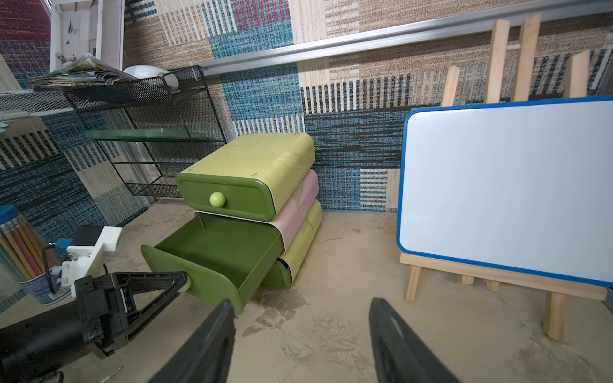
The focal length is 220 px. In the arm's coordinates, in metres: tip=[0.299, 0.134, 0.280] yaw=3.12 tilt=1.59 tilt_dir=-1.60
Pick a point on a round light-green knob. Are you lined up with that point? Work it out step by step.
Round light-green knob: pixel (218, 198)
Spot straight below the gripper: below the picture
Gap right in the picture ≈ -0.150 m
Gap up in the picture ≈ 0.249 m
Picture right, in the arm's axes = (cos(yaw), sin(yaw)) = (cos(3.12), sin(3.12)) = (-1.000, 0.022)
Picture up, in the arm's axes = (-sin(yaw), cos(yaw)) = (-0.022, -1.000)
Move = gap right · picture right + gap up · picture up = -0.150 · (-1.000, 0.022) + 0.249 · (-0.022, -1.000) = (0.145, -0.252) m
Goal = tip + move = (0.299, 0.134) + (0.145, -0.252) = (0.444, -0.118) m
Distance to move = √(0.145² + (-0.252)²) = 0.291 m
Lined up (within 0.02 m)? 0.291 ≥ 0.02, so no
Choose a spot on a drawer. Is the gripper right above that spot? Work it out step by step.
Drawer: pixel (243, 181)
Spot straight below the gripper: below the picture
Gap right in the picture ≈ -0.097 m
Gap up in the picture ≈ 0.236 m
Picture right, in the arm's axes = (cos(yaw), sin(yaw)) = (cos(3.12), sin(3.12)) = (-1.000, 0.022)
Picture up, in the arm's axes = (-sin(yaw), cos(yaw)) = (-0.022, -1.000)
Move = gap right · picture right + gap up · picture up = -0.097 · (-1.000, 0.022) + 0.236 · (-0.022, -1.000) = (0.092, -0.238) m
Goal = tip + move = (0.299, 0.134) + (0.092, -0.238) = (0.391, -0.104) m
Distance to move = √(0.092² + (-0.238)²) = 0.255 m
Lined up (within 0.02 m)? 0.255 ≥ 0.02, so no
